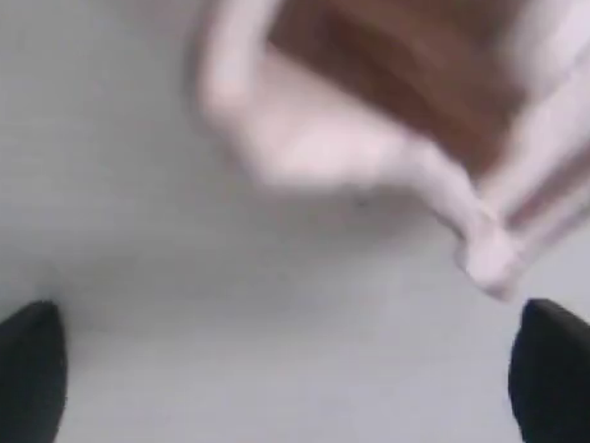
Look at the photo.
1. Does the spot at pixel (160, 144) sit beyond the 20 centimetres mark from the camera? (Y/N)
N
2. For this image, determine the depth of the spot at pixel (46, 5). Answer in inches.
4.1 inches
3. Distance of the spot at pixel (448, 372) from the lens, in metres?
0.142 metres
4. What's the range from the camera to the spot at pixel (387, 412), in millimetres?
143 millimetres
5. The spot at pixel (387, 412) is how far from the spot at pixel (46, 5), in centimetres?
10.7 centimetres
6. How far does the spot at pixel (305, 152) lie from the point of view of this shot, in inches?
3.1 inches
